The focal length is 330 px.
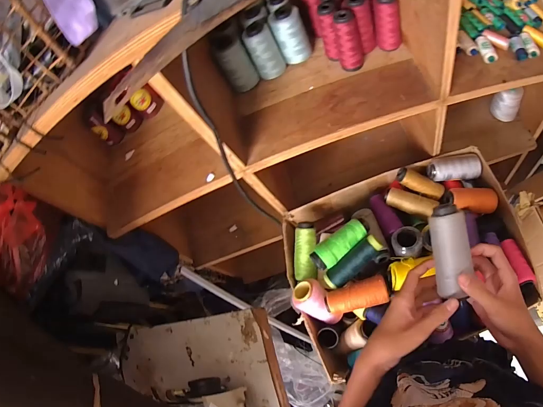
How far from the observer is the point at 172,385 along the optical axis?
722mm

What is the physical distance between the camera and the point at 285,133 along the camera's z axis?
0.508 metres

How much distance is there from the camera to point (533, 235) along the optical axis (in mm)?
543

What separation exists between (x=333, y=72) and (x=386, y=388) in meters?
0.499

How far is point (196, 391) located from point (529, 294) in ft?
2.300

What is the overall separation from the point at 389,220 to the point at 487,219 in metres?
0.214

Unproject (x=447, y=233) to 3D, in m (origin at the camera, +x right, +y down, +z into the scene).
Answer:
(0.195, 0.034, 0.323)

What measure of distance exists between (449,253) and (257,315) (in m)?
0.493

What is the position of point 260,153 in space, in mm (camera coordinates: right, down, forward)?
(-19, -78, 515)

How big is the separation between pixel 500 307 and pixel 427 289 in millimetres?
115

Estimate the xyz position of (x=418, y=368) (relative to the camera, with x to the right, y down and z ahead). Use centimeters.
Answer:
(16.5, 20.0, 32.2)

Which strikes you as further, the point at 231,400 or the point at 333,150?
the point at 333,150

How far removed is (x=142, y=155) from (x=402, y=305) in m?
0.564

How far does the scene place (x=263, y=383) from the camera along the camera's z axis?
64.3 centimetres

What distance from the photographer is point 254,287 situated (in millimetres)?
1244

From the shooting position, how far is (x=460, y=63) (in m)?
0.463

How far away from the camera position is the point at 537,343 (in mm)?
244

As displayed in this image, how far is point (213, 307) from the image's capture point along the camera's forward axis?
3.666 feet

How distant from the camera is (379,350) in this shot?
32.7cm
